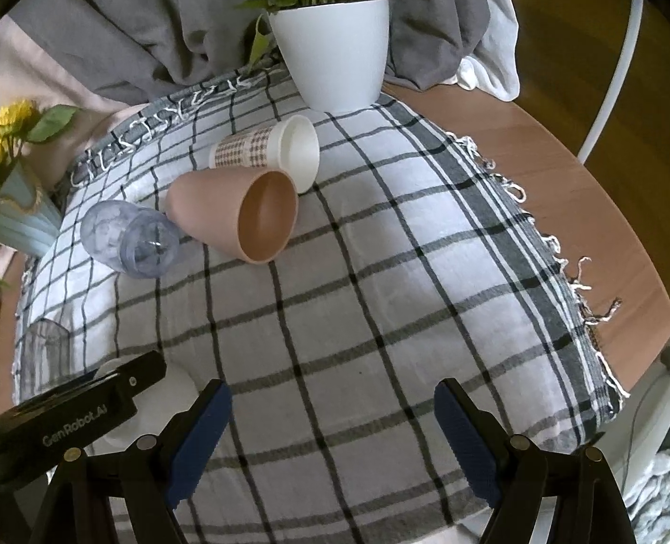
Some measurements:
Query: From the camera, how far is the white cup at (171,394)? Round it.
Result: 7 inches
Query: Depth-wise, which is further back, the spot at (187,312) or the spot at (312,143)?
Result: the spot at (312,143)
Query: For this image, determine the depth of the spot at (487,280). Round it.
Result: 8 inches
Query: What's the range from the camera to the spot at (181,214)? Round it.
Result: 9 inches
